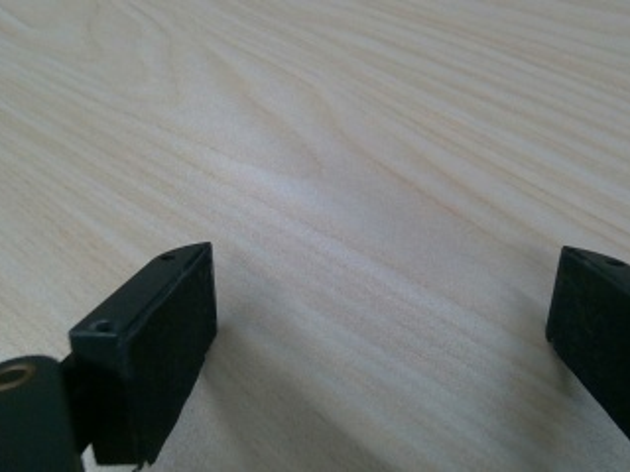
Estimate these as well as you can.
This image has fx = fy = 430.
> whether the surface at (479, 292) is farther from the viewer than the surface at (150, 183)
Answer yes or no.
no
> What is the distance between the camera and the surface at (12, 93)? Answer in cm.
~14.7 cm
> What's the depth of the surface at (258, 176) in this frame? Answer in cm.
~12.6 cm
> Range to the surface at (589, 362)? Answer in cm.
~7.3 cm
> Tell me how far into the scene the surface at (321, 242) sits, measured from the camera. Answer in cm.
~11.5 cm
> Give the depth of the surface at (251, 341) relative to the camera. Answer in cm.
~10.3 cm
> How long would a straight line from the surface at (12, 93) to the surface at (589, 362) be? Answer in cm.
~18.1 cm
